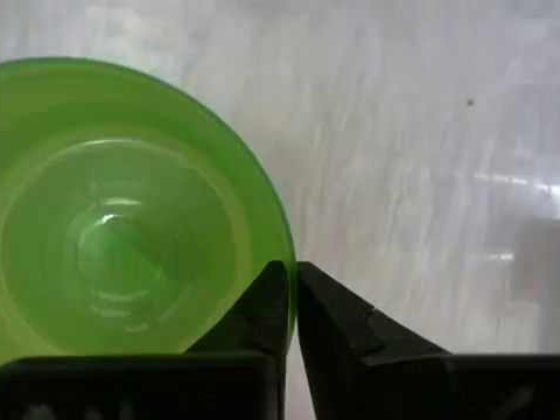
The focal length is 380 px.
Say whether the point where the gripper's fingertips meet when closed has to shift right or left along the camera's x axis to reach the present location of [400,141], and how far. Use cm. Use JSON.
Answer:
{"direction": "right", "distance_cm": 4.9}

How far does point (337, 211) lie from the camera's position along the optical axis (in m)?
0.165

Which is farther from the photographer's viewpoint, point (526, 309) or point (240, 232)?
point (526, 309)

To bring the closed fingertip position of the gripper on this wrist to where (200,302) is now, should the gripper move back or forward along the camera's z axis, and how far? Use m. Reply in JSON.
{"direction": "forward", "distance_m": 0.031}

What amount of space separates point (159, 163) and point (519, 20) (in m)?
0.165

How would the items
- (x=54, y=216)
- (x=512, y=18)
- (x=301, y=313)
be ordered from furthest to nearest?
(x=512, y=18) > (x=54, y=216) > (x=301, y=313)

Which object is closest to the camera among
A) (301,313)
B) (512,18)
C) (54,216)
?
(301,313)

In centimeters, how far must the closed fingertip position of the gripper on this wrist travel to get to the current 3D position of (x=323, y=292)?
2.7

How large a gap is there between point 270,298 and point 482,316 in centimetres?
14.5

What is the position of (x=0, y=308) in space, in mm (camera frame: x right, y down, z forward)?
(-97, 34, 124)

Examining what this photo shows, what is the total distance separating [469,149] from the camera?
0.173 meters

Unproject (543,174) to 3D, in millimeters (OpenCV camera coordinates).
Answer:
(121, -16, 181)

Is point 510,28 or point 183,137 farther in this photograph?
point 510,28

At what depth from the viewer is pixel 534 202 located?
0.182 metres

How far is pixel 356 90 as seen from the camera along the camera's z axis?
162 mm

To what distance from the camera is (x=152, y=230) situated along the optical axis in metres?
0.140

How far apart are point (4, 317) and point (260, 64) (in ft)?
0.440

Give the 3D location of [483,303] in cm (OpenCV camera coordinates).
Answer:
(9.5, 4.4, 18.2)

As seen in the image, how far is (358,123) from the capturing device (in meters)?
0.163

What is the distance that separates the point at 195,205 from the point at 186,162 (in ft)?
0.054

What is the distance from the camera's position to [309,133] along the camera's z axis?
0.525ft

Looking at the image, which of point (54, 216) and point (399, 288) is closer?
point (54, 216)

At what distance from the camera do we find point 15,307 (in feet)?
0.415

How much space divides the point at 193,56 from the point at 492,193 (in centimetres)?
14.5

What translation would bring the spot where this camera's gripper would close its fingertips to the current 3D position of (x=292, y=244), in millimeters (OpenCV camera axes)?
(2, -6, 50)

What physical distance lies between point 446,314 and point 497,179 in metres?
0.066

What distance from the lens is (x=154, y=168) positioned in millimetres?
138
